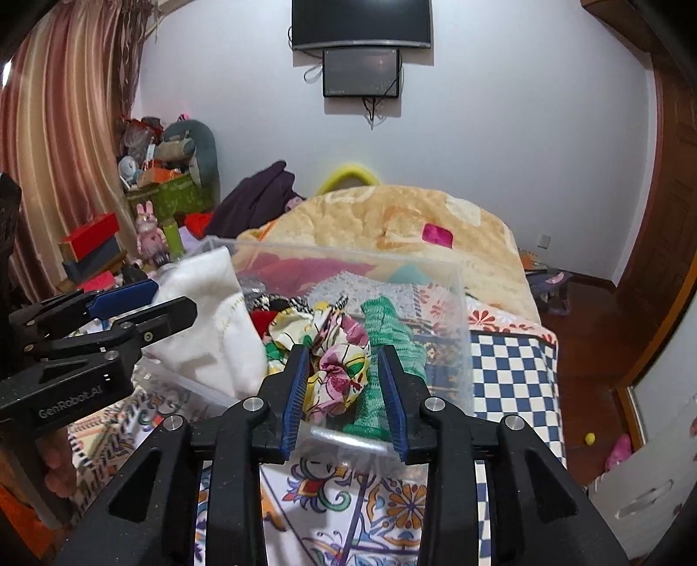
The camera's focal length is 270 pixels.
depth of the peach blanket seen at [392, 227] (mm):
688
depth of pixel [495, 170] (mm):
1224
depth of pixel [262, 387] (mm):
89
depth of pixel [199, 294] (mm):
169
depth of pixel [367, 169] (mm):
1414
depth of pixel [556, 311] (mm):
1161
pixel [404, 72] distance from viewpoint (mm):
1035
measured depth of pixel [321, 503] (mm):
132
